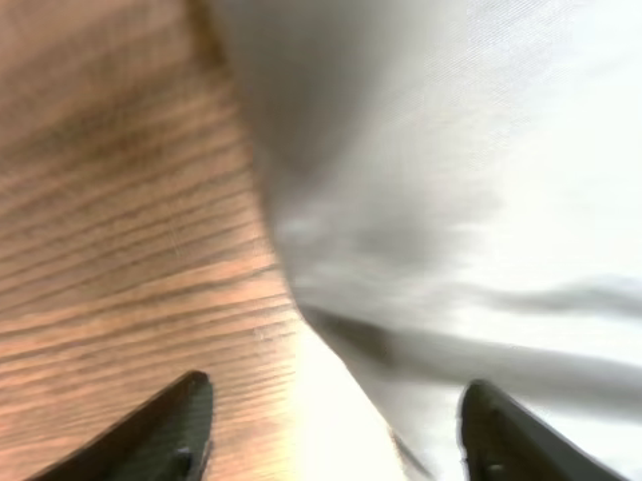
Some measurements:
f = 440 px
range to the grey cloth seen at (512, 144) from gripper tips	10.2 cm.
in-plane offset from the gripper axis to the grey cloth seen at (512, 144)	Right: 5.9 cm, then up: 3.7 cm.
